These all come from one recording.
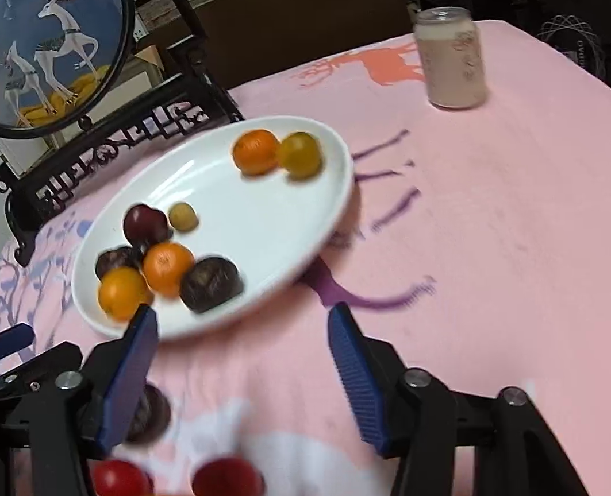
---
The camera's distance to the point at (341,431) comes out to 16 cm.
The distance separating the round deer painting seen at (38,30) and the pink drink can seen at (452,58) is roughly 48 cm.
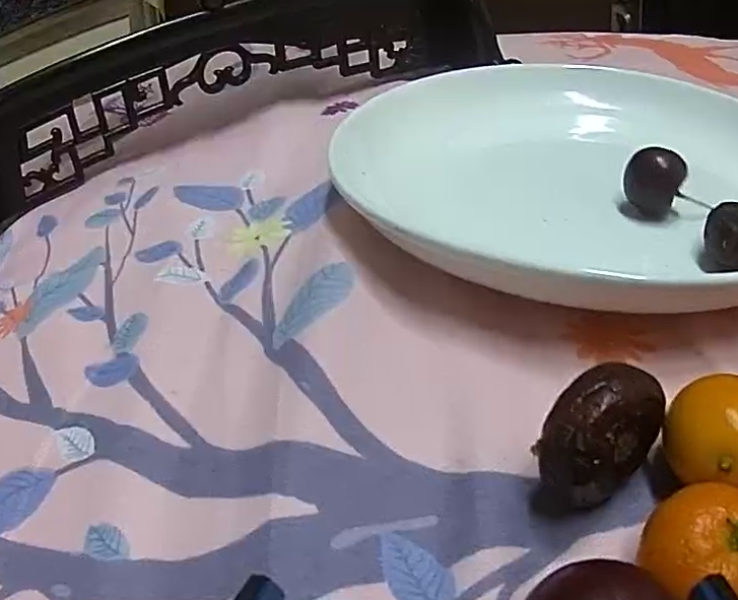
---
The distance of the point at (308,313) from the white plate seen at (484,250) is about 7 cm.
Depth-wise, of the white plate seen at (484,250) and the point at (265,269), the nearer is the white plate seen at (484,250).
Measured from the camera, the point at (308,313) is 23 cm away.
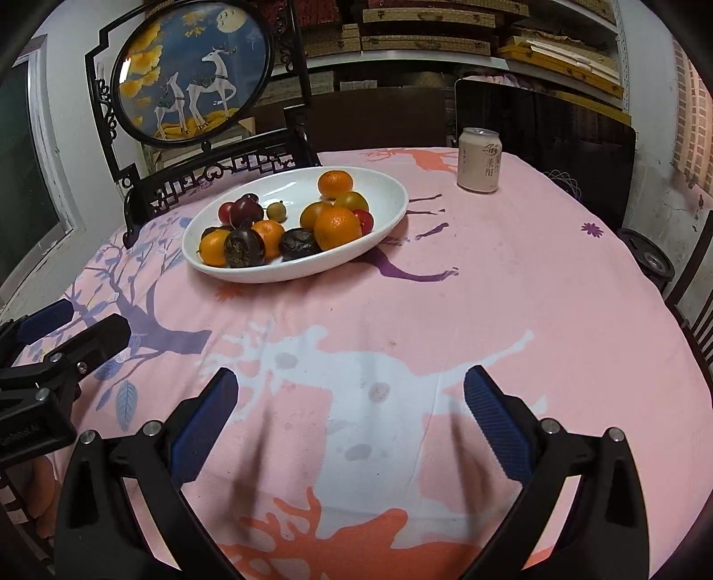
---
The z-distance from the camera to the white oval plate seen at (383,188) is 32 cm.
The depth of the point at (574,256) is 22 cm.
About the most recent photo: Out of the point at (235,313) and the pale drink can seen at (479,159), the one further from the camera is the pale drink can seen at (479,159).
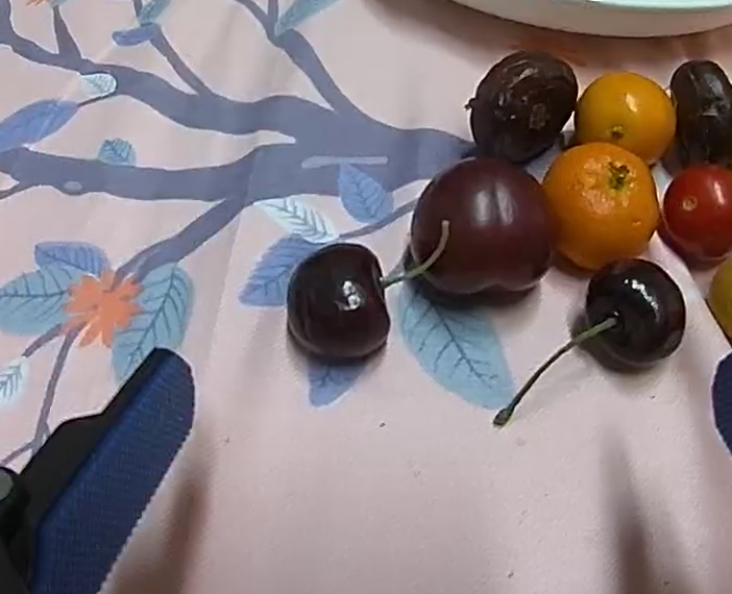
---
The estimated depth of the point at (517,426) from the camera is 16 cm.
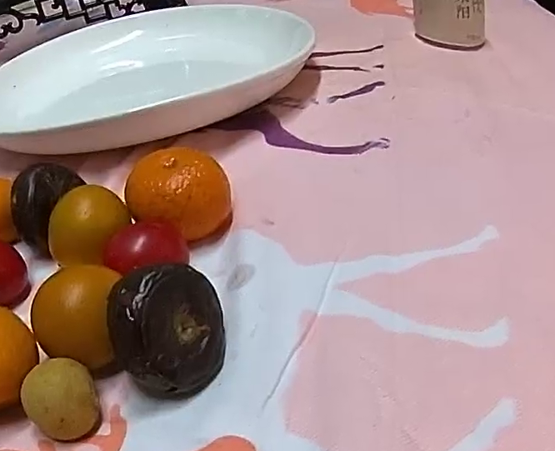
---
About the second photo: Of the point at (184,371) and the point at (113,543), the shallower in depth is the point at (113,543).
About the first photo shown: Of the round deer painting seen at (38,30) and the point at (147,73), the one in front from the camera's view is the round deer painting seen at (38,30).
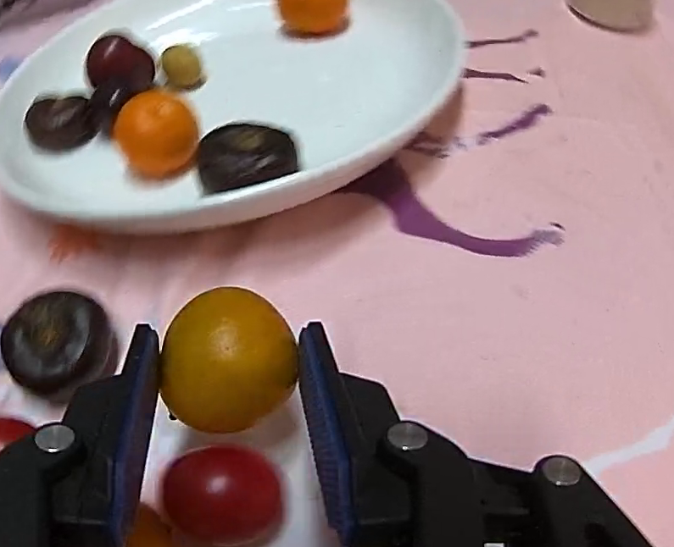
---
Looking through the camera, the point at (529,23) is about 29 cm away.
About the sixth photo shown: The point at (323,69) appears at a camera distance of 27 cm.
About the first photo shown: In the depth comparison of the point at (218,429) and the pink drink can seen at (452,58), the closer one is the point at (218,429).
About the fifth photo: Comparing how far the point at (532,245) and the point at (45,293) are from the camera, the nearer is the point at (45,293).
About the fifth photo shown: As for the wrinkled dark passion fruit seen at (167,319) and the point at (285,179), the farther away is the point at (285,179).
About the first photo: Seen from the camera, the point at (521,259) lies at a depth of 18 cm.
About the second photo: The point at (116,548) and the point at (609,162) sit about 29 cm from each other.
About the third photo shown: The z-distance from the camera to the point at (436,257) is 24 cm.
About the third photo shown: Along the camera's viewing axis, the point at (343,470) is 12 cm out.
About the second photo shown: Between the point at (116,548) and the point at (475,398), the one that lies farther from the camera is the point at (475,398).
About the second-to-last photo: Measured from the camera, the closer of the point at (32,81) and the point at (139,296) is the point at (139,296).
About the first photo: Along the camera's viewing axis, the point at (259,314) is 22 cm out.
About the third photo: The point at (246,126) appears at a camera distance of 98 cm.
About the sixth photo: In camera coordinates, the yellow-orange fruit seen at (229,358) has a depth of 12 cm.
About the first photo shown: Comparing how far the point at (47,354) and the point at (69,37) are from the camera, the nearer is the point at (47,354).
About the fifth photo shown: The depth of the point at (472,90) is 33 cm.
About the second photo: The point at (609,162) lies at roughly 32 cm from the camera.
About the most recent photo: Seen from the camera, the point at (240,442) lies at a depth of 15 cm.
